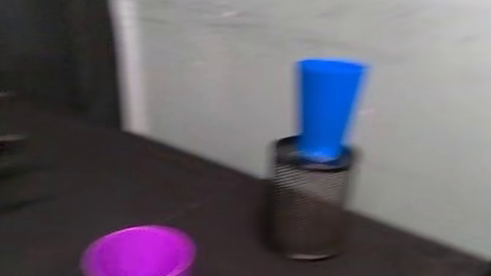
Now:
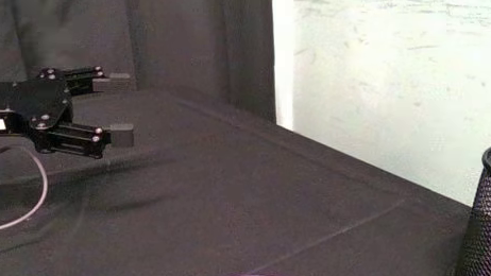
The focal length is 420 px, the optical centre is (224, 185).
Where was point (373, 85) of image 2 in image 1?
[210, 95]
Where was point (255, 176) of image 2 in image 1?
[121, 174]
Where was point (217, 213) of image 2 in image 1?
[94, 205]
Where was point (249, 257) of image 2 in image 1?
hidden
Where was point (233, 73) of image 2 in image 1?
[85, 85]
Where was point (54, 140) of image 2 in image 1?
out of view
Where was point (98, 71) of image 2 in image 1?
out of view
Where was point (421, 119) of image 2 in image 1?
[248, 122]
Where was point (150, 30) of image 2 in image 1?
out of view
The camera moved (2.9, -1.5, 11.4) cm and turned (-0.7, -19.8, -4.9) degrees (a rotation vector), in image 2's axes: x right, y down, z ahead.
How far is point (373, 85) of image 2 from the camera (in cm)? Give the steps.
In image 1: (210, 95)
Lens distortion: small
With the camera's turn undone = (210, 95) rotated by (0.7, 19.8, 4.9) degrees = (368, 90)
Shift in x = 368 − 373 = -5 px, too small to triangulate
Depth by eye ≈ 79.4 cm
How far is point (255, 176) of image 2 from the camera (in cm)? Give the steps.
In image 1: (121, 174)
Lens distortion: small
With the camera's turn undone = (121, 174) rotated by (0.7, 19.8, 4.9) degrees = (270, 167)
Shift in x = 270 − 255 = 15 px
Pixels from centre = 270 − 224 = 46 px
Depth = (focal length × move right − pixels from centre × move ahead) / shift = (420 × 2.9 − 46 × 11.4) / 15 = (1218 − 524.4) / 15 = 693.6 / 15 = 46.2 cm
